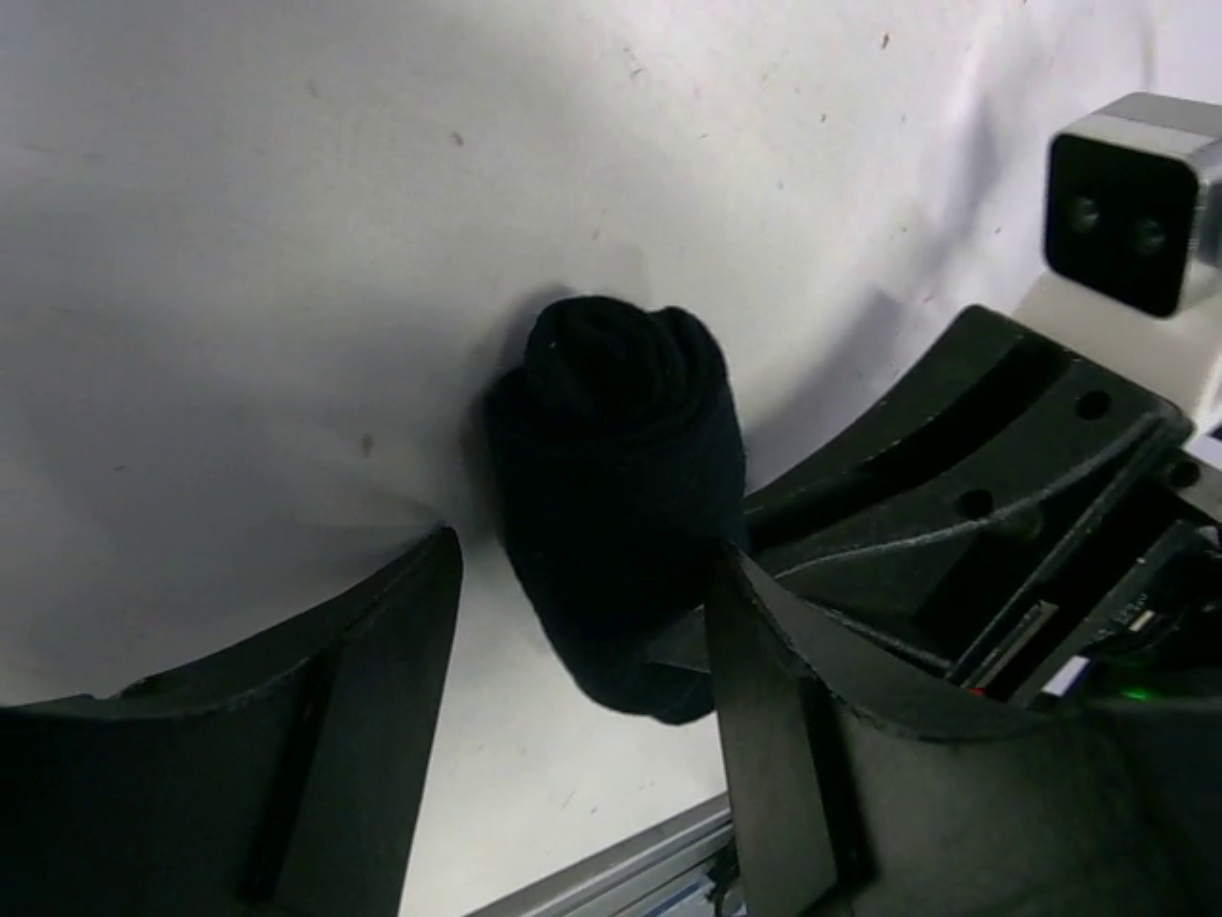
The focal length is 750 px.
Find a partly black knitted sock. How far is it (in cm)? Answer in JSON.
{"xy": [613, 425], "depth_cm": 13.4}
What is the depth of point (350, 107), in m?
0.097
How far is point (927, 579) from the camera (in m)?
0.180
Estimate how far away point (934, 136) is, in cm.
20.0
